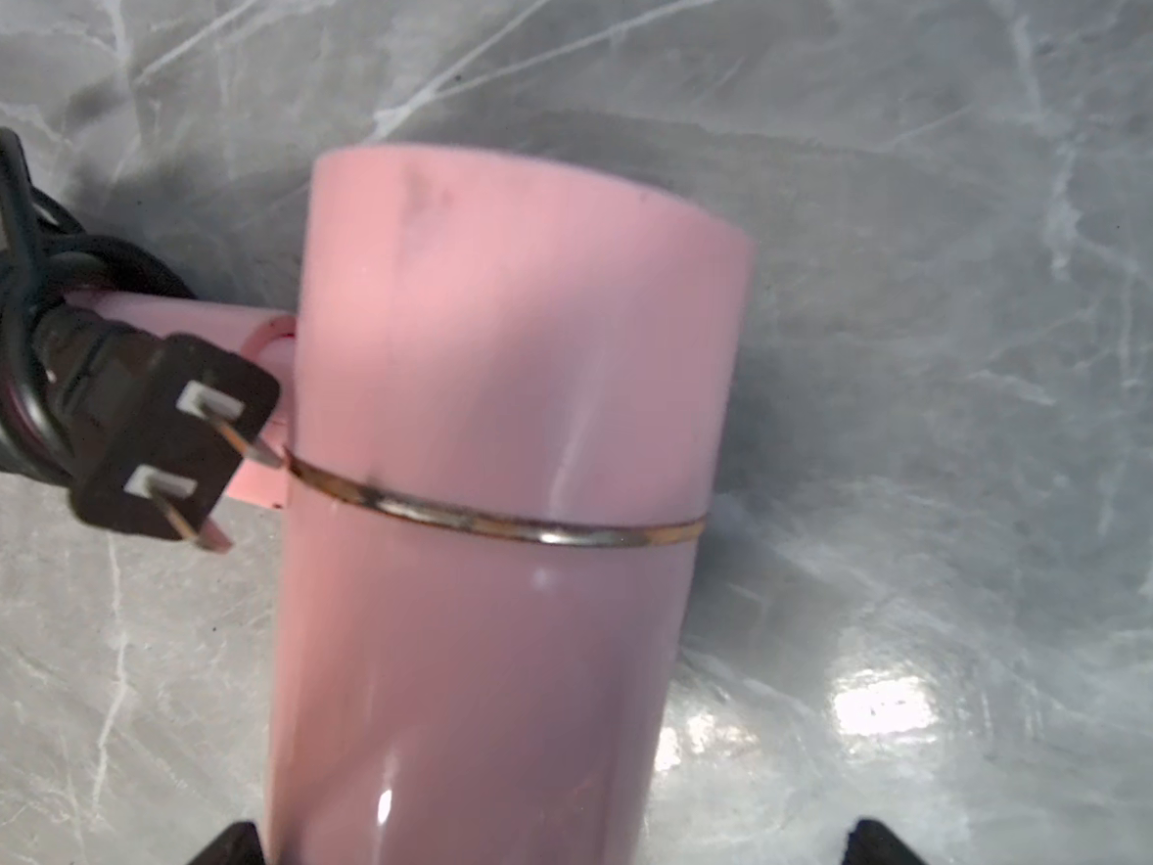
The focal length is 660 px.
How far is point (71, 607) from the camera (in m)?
0.172
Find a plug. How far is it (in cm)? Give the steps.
Location: (159, 405)
Endpoints: (123, 532), (172, 334)
Apparent span = sqrt((172 - 123)^2 + (532 - 334)^2) = 204 px
True span: about 2.7 cm
Depth = focal length * true span / apparent span = 660 * 2.7 / 204 = 8.7 cm
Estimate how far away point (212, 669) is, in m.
0.166
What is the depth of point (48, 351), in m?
0.104
